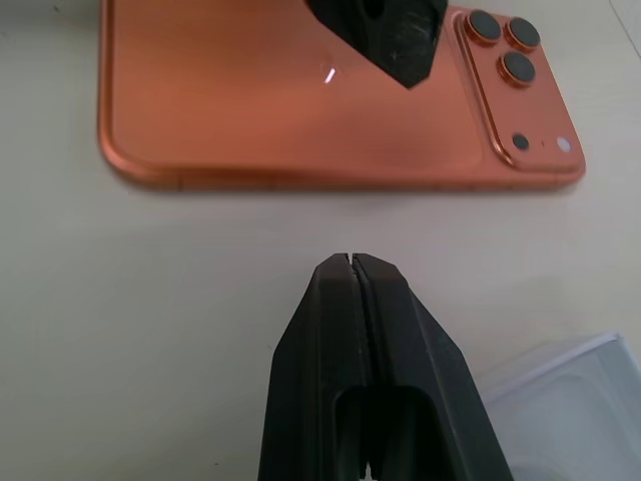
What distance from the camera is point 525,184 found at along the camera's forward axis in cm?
17.3

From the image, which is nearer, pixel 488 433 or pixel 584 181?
pixel 488 433

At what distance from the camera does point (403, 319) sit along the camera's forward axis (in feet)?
0.217

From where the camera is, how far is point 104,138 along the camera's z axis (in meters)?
0.116

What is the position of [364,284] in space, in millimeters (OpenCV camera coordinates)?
(9, 8, 75)

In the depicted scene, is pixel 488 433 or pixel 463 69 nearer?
pixel 488 433

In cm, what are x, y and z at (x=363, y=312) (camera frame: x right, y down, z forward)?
(0.8, 1.3, 7.0)

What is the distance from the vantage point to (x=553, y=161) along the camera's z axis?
18.0cm

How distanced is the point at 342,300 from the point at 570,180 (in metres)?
0.164

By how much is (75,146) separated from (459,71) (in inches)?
6.27

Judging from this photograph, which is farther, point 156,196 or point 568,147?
point 568,147

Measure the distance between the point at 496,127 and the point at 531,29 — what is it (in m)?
0.075

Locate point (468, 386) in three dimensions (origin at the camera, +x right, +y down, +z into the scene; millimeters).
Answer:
(24, 23, 61)

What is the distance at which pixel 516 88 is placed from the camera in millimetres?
189

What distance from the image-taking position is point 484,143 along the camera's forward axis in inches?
6.73

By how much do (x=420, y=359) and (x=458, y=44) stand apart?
17.6 centimetres

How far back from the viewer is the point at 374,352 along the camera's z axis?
0.062m

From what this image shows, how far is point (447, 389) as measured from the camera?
0.059 metres

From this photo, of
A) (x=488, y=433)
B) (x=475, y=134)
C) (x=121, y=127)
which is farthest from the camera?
(x=475, y=134)

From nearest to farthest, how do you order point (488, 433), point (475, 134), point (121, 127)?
point (488, 433), point (121, 127), point (475, 134)

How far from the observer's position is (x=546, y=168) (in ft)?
0.585

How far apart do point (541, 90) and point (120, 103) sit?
19.1 cm
